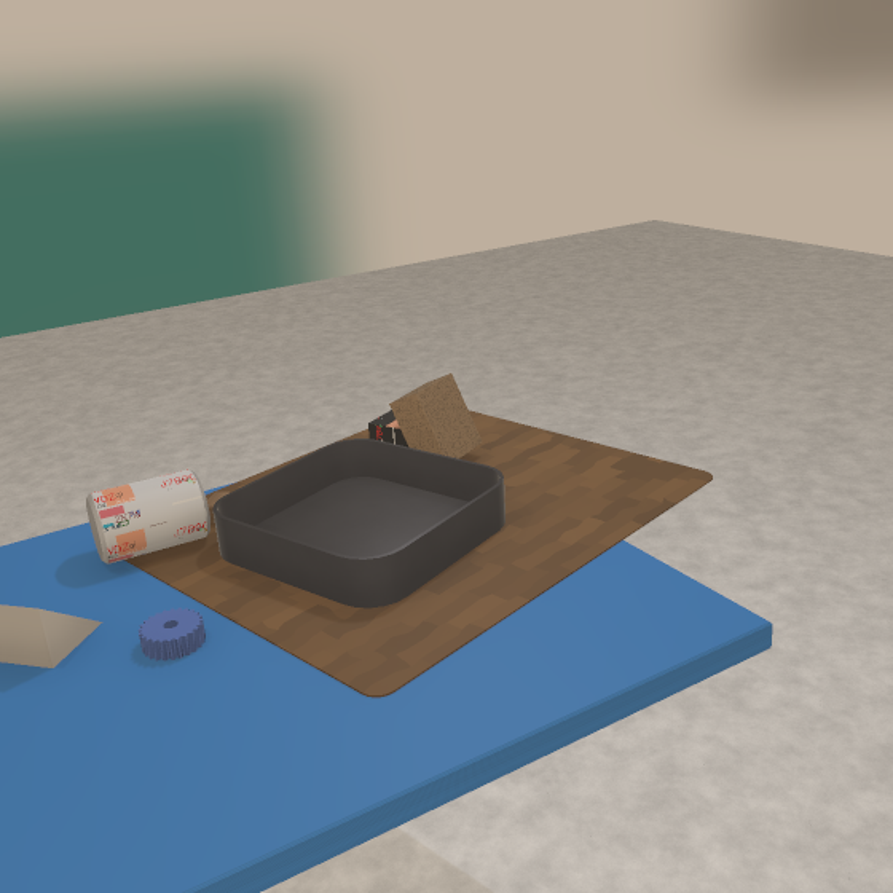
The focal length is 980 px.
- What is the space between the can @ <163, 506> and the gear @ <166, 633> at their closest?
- 129 millimetres
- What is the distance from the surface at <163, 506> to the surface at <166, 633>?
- 185 millimetres
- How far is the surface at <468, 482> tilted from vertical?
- 0 deg
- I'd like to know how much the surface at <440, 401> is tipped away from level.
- 66 deg
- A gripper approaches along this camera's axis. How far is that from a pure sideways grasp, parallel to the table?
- 22 deg
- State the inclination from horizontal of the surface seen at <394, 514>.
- 0 deg
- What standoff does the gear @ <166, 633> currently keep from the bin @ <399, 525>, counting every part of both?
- 96 millimetres
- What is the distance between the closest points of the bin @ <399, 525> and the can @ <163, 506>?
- 9 millimetres
